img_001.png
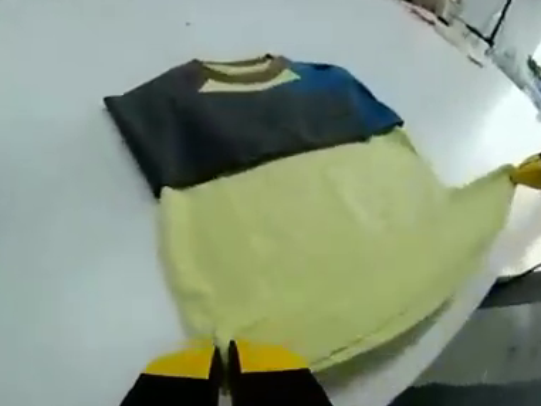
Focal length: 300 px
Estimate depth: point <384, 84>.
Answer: Close to 49 centimetres.
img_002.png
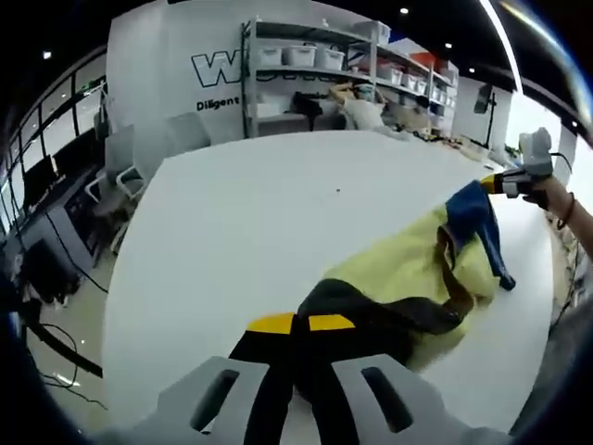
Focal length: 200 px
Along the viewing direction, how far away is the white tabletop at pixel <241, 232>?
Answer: 31 centimetres from the camera.
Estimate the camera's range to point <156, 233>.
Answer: Depth: 30 centimetres.
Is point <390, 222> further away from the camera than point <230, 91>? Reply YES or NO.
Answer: NO
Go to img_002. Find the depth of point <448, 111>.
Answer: Roughly 303 centimetres from the viewpoint.
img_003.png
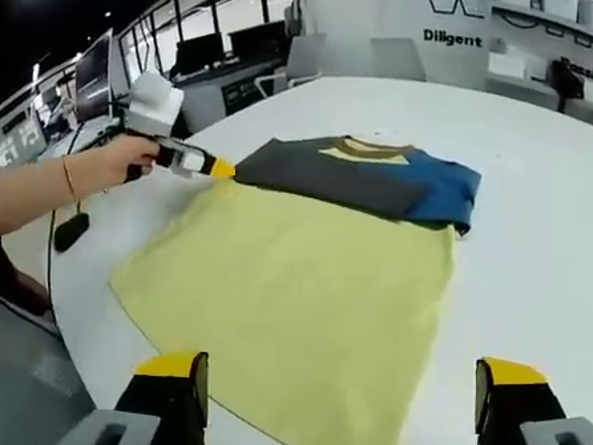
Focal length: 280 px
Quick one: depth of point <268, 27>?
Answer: 279 centimetres.
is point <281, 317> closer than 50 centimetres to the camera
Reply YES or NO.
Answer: YES
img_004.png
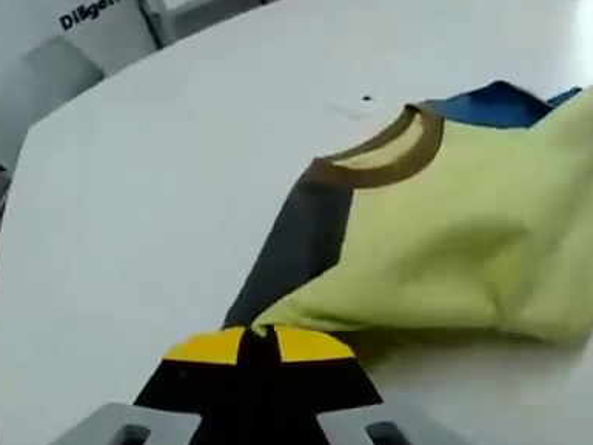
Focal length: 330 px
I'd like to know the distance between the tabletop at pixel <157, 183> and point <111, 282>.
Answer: It's about 12 centimetres.
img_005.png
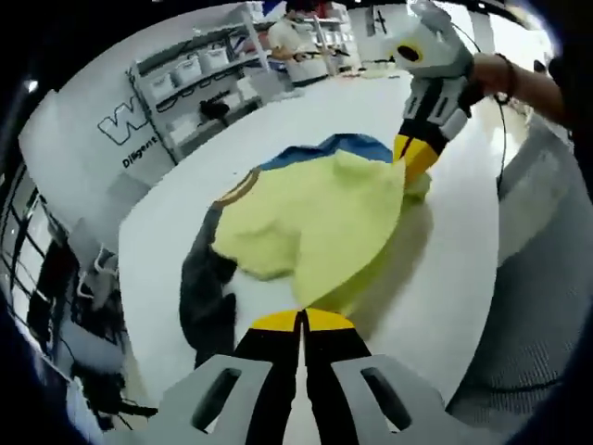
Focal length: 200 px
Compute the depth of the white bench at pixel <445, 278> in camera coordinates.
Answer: 18 centimetres, roughly.
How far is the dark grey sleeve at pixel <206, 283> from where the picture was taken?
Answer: Approximately 27 centimetres.
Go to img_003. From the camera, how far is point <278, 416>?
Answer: About 16 centimetres.
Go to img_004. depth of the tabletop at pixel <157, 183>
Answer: It's roughly 31 centimetres from the lens.
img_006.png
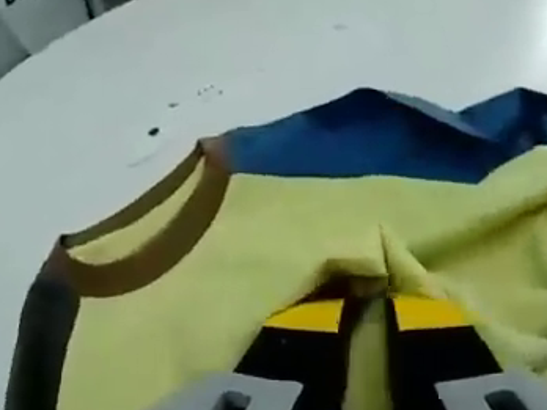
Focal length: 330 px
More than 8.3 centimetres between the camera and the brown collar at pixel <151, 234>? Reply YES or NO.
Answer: YES
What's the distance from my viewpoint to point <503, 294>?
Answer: It's roughly 11 centimetres from the lens.
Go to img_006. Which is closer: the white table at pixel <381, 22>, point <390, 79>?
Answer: Should be point <390, 79>.
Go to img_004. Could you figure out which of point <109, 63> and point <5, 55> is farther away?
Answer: Point <109, 63> lies farther out.
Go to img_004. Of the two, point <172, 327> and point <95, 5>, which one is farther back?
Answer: That's point <95, 5>.
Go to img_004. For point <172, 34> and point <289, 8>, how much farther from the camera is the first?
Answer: 82 centimetres more distance.
